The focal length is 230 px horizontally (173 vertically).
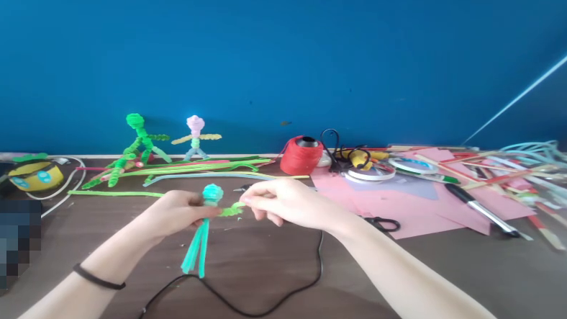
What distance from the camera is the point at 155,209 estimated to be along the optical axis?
0.713 feet

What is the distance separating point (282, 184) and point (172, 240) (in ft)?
0.66

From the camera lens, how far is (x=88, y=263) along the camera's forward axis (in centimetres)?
16.0

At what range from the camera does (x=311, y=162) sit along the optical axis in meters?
0.46

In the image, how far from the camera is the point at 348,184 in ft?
1.60

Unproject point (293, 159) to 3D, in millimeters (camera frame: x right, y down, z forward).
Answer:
(17, 1, 459)

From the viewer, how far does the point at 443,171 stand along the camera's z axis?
1.867ft

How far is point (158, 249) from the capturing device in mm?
278

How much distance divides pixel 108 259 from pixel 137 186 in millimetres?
224

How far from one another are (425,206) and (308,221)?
0.33 m

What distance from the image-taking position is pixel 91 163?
0.39 m

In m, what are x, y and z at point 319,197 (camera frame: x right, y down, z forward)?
(0.034, 0.050, 0.237)

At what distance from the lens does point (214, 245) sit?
0.986 feet

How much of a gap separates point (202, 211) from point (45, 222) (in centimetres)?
26.3

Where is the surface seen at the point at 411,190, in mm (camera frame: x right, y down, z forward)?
(241, 82, 508)

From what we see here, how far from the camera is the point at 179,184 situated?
0.39 m
